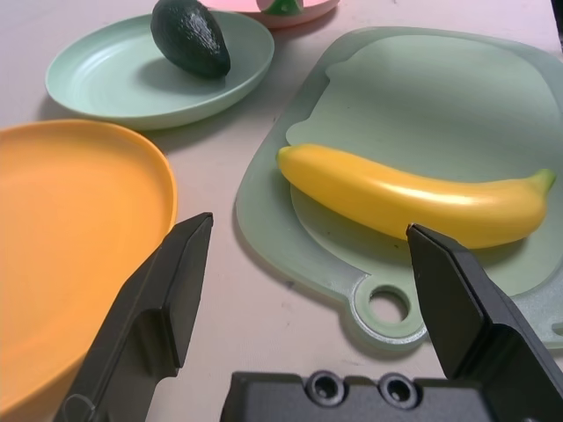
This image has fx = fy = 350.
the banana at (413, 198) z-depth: 17 cm
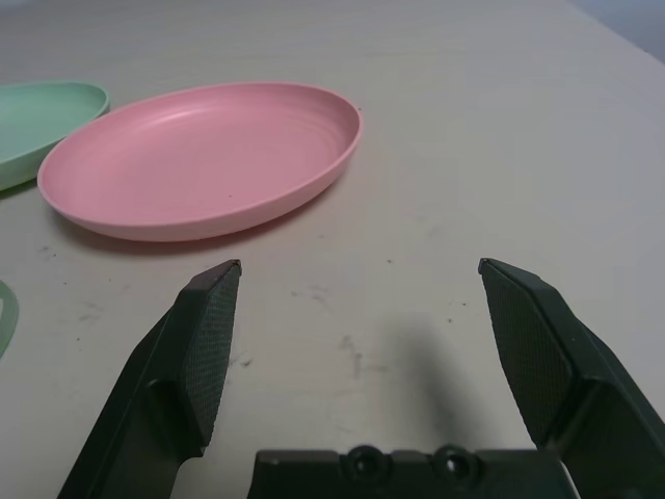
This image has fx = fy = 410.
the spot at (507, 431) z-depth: 13 cm
